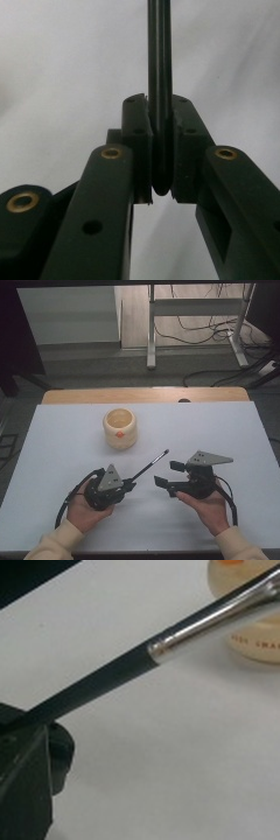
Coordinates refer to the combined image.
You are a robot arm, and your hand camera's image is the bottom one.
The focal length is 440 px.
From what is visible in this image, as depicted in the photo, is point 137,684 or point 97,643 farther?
point 97,643

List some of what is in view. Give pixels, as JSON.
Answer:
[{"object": "makeup brush", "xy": [200, 619]}]

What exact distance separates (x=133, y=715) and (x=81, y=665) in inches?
3.53

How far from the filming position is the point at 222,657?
0.31 m

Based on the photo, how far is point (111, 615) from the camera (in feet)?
1.35

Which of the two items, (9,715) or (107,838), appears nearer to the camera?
(9,715)

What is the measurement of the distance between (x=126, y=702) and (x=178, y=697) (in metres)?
0.04

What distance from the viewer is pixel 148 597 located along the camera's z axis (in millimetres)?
417

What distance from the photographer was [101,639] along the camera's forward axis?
15.16 inches

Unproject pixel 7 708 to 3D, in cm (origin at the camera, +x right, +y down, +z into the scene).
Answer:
(-5.5, 0.4, 18.2)

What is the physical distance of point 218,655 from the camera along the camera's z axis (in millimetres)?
314

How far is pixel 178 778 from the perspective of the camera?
0.24 metres

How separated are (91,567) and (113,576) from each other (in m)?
0.06

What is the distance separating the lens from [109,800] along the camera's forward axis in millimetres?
243

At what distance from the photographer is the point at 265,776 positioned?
0.729 feet

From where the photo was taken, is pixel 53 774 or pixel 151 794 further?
pixel 151 794

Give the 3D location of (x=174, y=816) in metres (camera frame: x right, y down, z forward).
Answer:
(0.018, 0.060, 0.221)

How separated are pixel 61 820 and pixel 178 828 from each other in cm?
6.9
